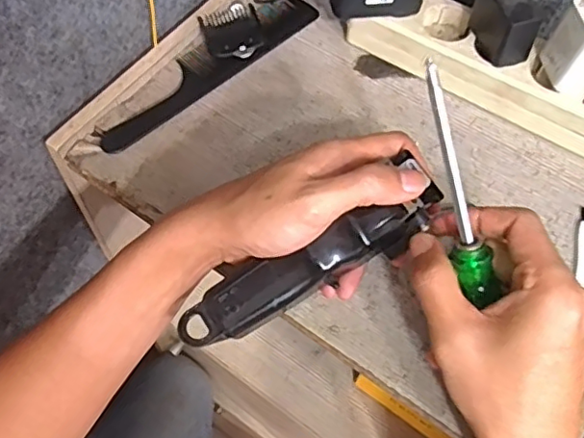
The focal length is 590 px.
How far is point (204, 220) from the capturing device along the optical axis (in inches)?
13.60

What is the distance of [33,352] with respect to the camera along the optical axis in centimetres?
35.1

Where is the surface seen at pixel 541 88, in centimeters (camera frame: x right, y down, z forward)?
(17.7, -9.3, 42.6)

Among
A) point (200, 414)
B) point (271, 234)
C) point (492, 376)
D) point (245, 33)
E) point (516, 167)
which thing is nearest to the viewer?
point (492, 376)

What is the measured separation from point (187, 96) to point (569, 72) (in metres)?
0.28

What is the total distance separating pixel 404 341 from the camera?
1.234ft

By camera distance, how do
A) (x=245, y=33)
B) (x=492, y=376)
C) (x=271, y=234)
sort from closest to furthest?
(x=492, y=376)
(x=271, y=234)
(x=245, y=33)

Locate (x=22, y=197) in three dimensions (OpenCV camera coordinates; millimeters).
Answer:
(-209, -16, 453)

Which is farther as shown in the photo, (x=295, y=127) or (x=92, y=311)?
(x=295, y=127)

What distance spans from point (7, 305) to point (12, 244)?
6.8 centimetres

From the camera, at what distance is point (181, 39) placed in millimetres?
486

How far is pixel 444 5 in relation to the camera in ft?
1.54

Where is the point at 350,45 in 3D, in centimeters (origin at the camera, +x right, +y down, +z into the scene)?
(4.9, -14.5, 49.6)

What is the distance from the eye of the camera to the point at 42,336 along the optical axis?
35.2 cm

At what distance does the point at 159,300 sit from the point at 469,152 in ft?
0.82

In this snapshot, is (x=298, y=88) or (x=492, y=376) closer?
(x=492, y=376)

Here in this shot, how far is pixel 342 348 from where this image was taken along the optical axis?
14.64 inches

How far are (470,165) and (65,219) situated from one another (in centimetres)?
34.3

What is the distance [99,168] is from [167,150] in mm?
52

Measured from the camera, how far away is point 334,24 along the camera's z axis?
0.51m

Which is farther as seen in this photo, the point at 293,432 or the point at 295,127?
the point at 293,432

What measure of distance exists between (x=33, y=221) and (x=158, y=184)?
12.9 centimetres

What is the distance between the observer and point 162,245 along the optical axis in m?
0.35
